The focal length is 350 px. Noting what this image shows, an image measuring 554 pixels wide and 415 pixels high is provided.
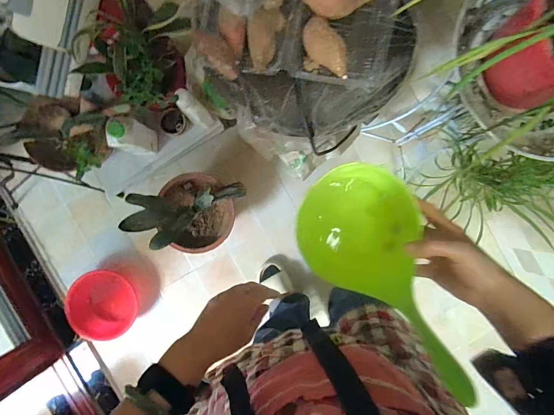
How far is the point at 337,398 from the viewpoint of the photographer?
0.38 metres

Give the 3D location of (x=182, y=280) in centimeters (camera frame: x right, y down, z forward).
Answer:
(-36.5, 28.0, 134.6)

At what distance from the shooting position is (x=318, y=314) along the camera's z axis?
130.6cm

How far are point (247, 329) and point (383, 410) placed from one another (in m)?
0.18

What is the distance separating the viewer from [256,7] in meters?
0.65

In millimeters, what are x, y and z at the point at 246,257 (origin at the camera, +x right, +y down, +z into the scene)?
(-122, 196, 1379)

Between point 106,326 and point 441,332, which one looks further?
point 106,326

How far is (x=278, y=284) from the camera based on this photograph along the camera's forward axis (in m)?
1.30

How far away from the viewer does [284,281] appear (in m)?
1.31

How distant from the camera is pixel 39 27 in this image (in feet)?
2.72

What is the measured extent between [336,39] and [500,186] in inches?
16.89

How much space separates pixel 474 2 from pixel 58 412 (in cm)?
177.0

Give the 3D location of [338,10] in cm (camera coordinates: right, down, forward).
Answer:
(11.2, -36.0, 63.8)

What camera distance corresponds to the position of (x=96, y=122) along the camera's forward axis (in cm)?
100.3

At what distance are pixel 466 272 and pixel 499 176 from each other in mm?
421

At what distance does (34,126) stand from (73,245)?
50.2cm

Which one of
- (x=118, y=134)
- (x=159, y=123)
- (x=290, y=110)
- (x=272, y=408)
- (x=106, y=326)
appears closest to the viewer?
(x=272, y=408)

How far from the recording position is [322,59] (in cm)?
64.6

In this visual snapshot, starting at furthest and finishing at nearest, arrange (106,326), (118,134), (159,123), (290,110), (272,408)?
(106,326) > (159,123) > (118,134) > (290,110) > (272,408)

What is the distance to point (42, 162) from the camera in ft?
3.53

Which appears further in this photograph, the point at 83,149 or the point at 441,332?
the point at 83,149

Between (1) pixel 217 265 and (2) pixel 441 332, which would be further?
(1) pixel 217 265

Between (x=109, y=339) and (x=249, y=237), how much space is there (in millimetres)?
635
